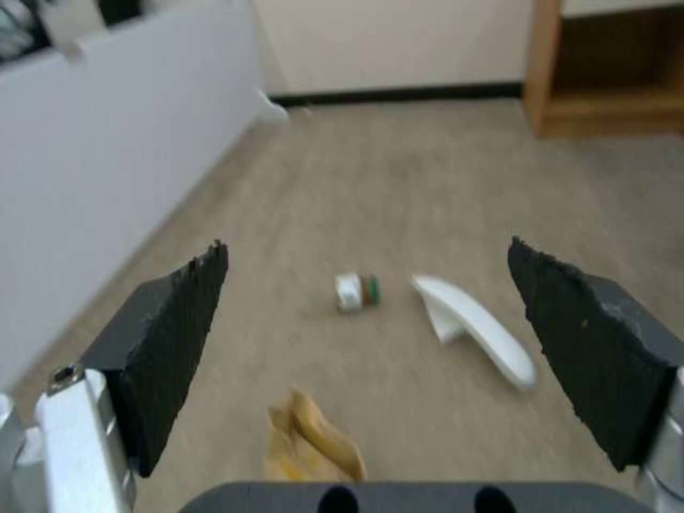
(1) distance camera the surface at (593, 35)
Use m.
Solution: 1.198m.
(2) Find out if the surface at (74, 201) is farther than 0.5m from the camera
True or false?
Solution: True.
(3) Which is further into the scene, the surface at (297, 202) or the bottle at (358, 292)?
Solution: The surface at (297, 202).
